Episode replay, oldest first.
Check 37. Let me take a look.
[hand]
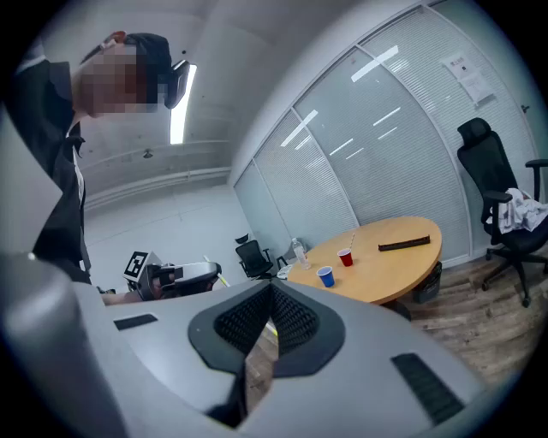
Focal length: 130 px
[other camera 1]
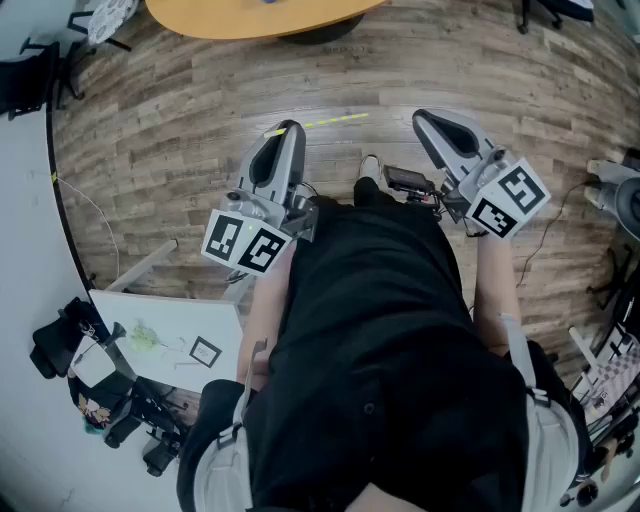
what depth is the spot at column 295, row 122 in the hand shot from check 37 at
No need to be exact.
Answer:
1.4 metres
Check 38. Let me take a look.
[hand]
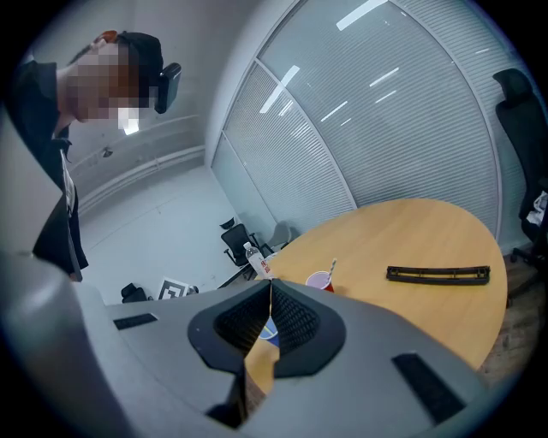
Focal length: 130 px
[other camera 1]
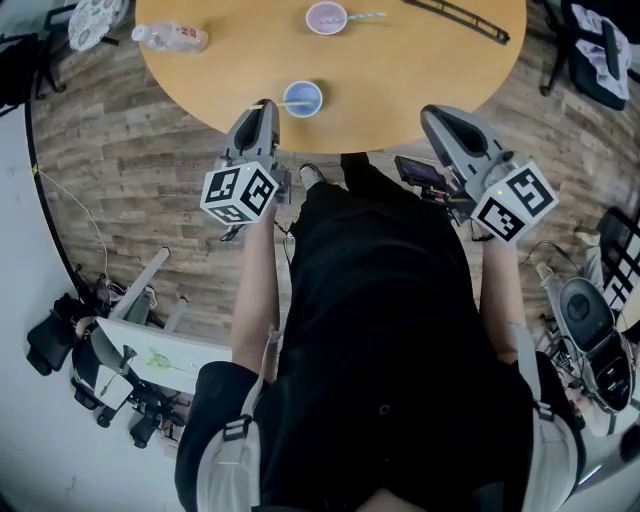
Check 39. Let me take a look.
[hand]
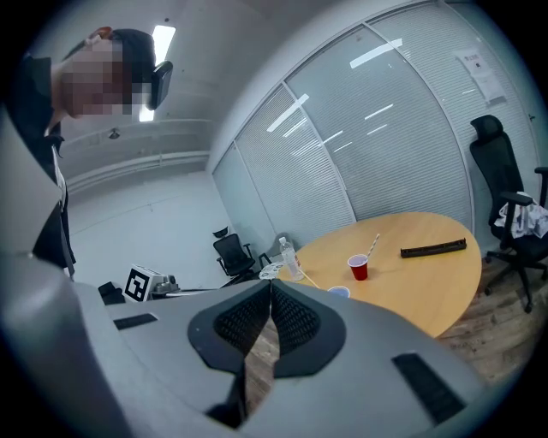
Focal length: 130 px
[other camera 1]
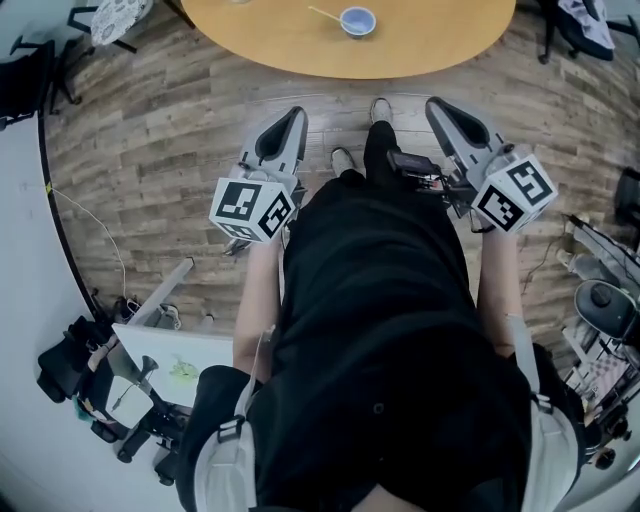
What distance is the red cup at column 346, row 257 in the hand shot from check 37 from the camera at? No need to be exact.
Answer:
0.6 metres
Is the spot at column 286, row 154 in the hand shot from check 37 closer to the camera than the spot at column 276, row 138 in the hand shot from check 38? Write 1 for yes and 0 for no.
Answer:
0
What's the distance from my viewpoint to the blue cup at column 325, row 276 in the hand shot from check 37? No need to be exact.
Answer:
0.5 metres
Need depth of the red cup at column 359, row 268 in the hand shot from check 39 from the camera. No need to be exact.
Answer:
0.4 metres
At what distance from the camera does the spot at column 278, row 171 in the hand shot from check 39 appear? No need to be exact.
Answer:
1.5 metres
